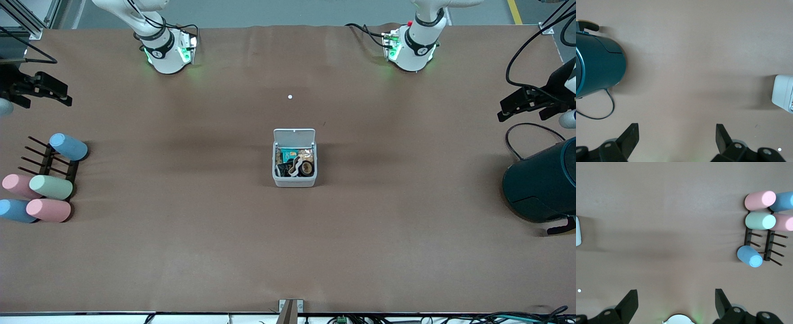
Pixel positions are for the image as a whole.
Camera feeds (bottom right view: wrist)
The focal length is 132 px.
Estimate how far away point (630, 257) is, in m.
0.648
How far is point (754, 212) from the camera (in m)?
0.556
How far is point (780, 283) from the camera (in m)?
0.678
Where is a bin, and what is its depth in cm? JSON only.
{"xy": [578, 231], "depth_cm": 58.7}
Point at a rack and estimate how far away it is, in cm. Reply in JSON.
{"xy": [769, 245], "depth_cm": 61.8}
